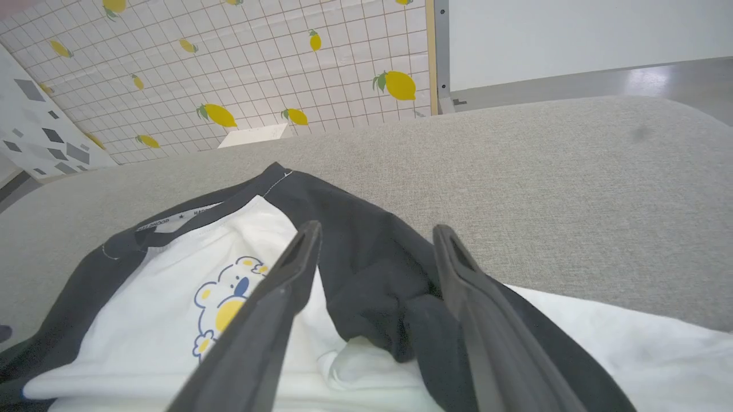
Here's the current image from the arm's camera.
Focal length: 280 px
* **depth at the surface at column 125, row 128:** 0.985 m
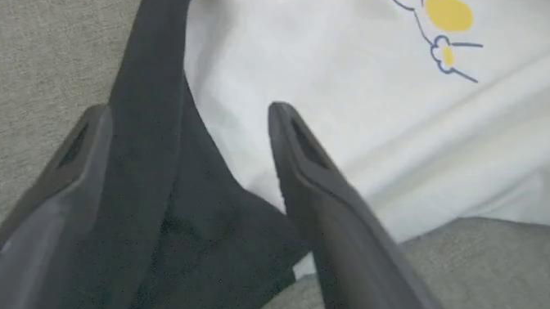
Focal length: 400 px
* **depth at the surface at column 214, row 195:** 0.147 m
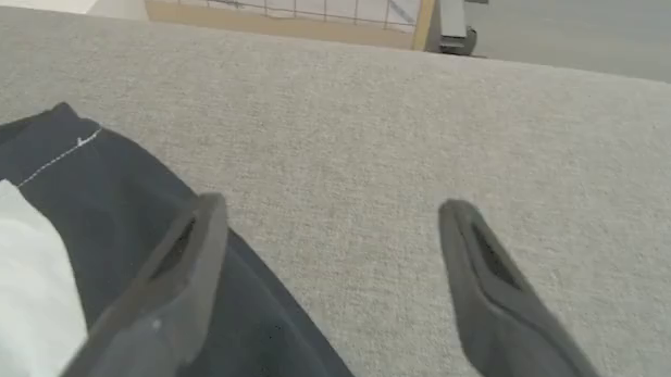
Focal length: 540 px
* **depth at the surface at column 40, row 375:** 0.177 m
